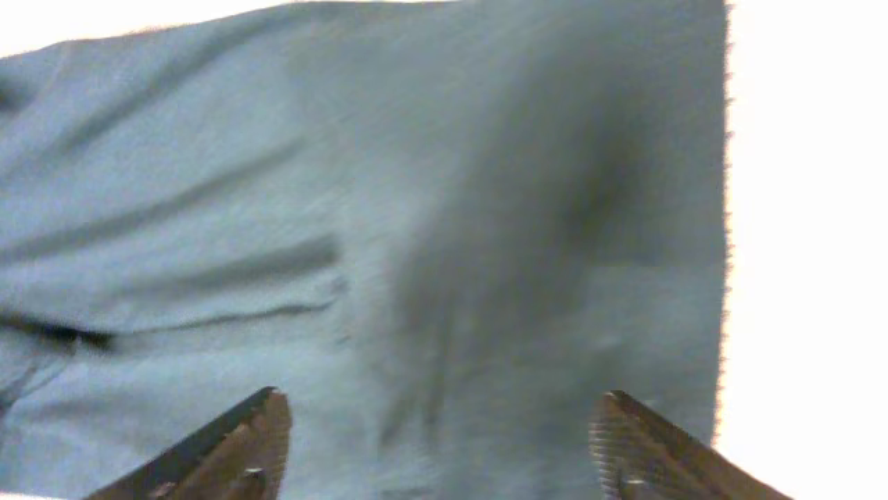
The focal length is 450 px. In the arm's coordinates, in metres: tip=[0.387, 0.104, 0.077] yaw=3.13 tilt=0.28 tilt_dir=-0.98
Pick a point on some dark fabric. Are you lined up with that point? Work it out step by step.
Dark fabric: pixel (362, 206)
Spot straight below the gripper: (475, 298)
Error right in the image ~ -0.044 m
Error up in the image ~ 0.034 m
Image right, in the arm's axes = (cos(yaw), sin(yaw)) = (cos(3.13), sin(3.13)) = (-1.000, 0.012)
Image up, in the arm's axes = (-sin(yaw), cos(yaw)) = (-0.012, -1.000)
Move = error right * image right + error up * image up = -0.044 * (-1.000, 0.012) + 0.034 * (-0.012, -1.000) = (0.044, -0.035) m
New position = tip + move = (0.387, 0.104) + (0.044, -0.035) = (0.431, 0.069) m
Distance to move = sqrt(0.044**2 + (-0.035)**2) = 0.056 m
Lined up (within 0.02 m)? 0.056 >= 0.02, so no
